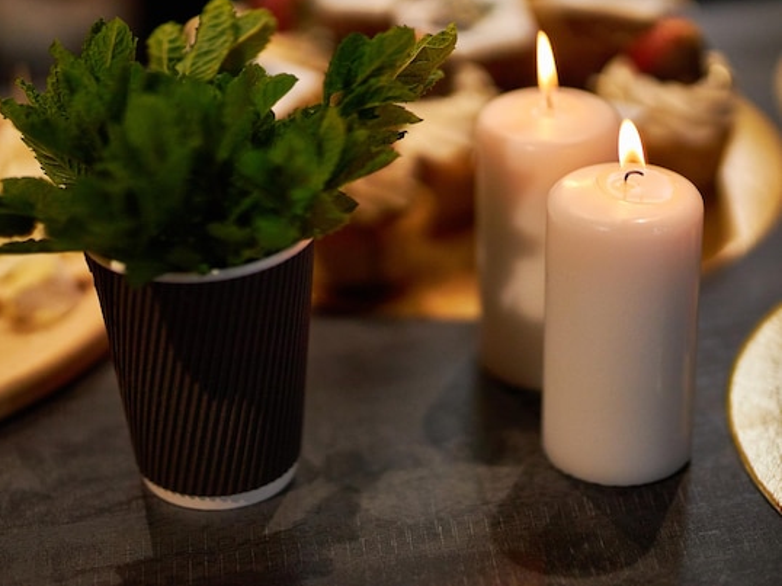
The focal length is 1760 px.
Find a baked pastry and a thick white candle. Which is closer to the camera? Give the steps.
Baked pastry: pixel (675, 99), depth ≈ 85.0 cm
Thick white candle: pixel (621, 322), depth ≈ 64.1 cm
Comparison: 64.1 < 85.0
Closer to the camera: thick white candle
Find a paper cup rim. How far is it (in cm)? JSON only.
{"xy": [214, 274], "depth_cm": 61.6}
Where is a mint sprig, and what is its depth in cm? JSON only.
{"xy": [192, 146], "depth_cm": 57.5}
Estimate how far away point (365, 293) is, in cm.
81.3
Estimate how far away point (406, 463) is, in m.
0.70
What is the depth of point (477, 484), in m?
0.68
